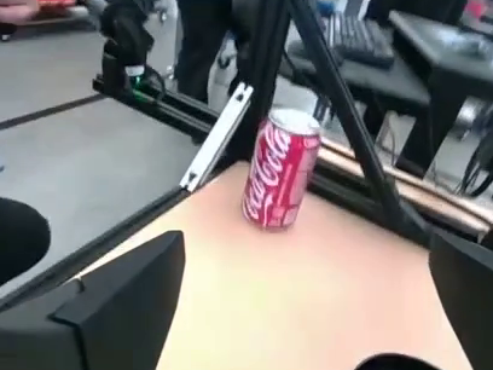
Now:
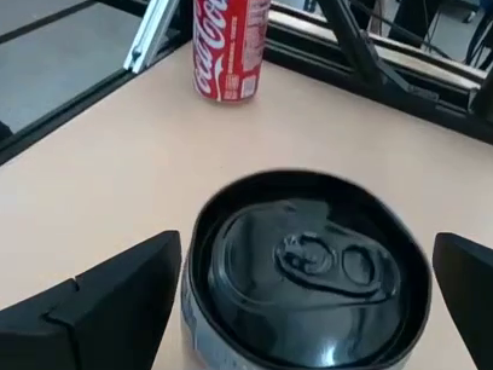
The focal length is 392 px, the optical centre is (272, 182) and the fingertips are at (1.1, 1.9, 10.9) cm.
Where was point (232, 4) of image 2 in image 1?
[290, 155]
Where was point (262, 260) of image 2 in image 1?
out of view
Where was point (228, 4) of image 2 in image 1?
[287, 154]
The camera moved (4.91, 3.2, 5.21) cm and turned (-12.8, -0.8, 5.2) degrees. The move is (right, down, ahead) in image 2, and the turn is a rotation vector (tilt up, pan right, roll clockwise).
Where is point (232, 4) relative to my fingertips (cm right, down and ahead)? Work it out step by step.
Same point in image 1: (290, 155)
Lens distortion: small
Corrected for the turn = (290, 155) rotated by (12.8, 0.8, -5.2) degrees = (290, 62)
Parallax in x = 290 − 232 = 58 px
Pixels from centre = 290 − 272 = 18 px
Depth = (focal length × move right − pixels from centre × move ahead) ÷ parallax = (392 × 4.91 − 18 × 5.21) ÷ 58 = (1924.72 − 93.78) ÷ 58 = 1830.94 ÷ 58 = 31.6 cm
Right of the camera = (x − centre x) × depth ÷ focal length = (232 − 272) × 31.6 ÷ 392 = -3.2 cm
Down from the camera = (y − centre y) × depth ÷ focal length = (4 − 182) × 31.6 ÷ 392 = -14.3 cm
Offset = (right, down, depth) − fingertips = (-3.2, -14.3, 31.6) − (1.1, 1.9, 10.9) = (-4.3, -16.2, 20.7) cm
Is that point where the fingertips would close? no
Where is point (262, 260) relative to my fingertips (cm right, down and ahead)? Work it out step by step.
Same point in image 1: out of view, so can't triangulate
Depth ≈ 9.4 cm
Right of the camera = (x − centre x) × depth ÷ focal length = (262 − 272) × 9.4 ÷ 392 = -0.2 cm
Down from the camera = (y − centre y) × depth ÷ focal length = (260 − 182) × 9.4 ÷ 392 = 1.9 cm
Offset = (right, down, depth) − fingertips = (-0.2, 1.9, 9.4) − (1.1, 1.9, 10.9) = (-1.3, 0.0, -1.5) cm
Is that point where the fingertips would close? yes
